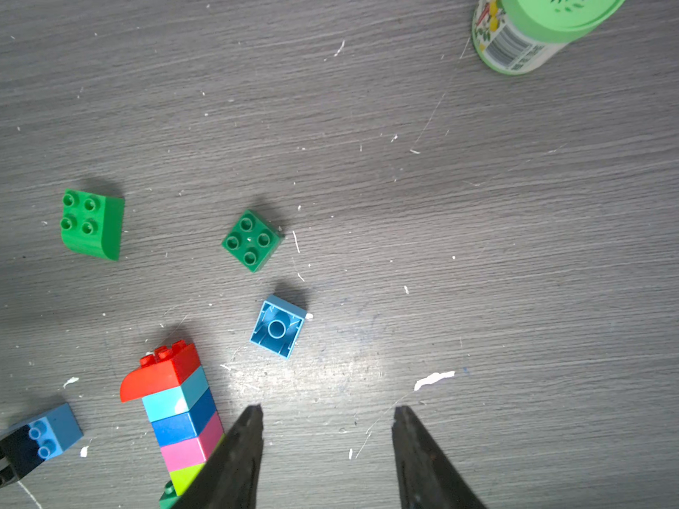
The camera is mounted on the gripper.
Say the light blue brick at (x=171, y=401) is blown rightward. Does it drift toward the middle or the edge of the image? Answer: the middle
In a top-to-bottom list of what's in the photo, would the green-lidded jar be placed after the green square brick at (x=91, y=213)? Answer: no
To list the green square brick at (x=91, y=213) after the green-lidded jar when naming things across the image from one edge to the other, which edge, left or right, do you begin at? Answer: right
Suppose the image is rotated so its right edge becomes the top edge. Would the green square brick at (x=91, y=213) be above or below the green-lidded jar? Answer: below
